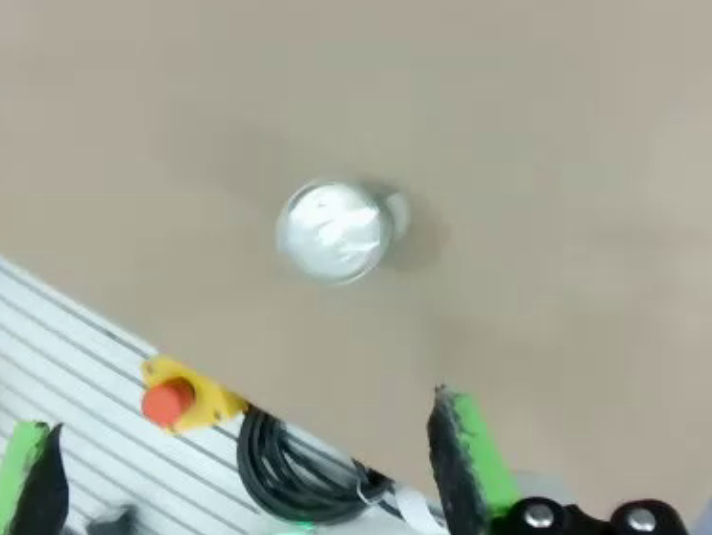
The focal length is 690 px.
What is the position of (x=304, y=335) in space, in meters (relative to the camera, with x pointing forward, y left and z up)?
(0.486, 0.036, -0.048)

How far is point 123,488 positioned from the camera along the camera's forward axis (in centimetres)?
68.0

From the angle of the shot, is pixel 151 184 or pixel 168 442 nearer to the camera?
pixel 151 184

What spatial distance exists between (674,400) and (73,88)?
19.98 inches

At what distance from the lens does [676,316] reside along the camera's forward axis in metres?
0.444

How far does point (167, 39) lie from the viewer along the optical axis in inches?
18.66

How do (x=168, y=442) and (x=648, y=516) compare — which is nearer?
(x=648, y=516)

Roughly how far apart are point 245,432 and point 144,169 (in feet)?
0.878

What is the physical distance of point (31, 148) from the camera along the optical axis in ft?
1.642

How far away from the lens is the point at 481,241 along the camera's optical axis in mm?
459

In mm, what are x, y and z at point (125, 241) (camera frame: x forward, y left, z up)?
(498, 174, 19)

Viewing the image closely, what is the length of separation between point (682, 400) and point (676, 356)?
0.109ft

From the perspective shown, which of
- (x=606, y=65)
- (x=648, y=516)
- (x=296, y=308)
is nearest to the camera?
(x=648, y=516)

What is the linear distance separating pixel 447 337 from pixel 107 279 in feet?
0.850

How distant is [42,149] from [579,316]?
16.67 inches

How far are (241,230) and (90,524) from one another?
392mm

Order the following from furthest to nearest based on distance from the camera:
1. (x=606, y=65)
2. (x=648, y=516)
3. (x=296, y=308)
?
(x=296, y=308) > (x=606, y=65) > (x=648, y=516)

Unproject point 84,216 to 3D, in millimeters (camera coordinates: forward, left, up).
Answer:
(501, 209, 39)

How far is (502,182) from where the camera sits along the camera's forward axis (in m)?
0.452

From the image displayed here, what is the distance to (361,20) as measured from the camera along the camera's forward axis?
0.451m

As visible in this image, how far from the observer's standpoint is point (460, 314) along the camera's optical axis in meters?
0.467

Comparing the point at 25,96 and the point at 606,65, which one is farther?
the point at 25,96

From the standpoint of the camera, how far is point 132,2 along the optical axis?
0.474m
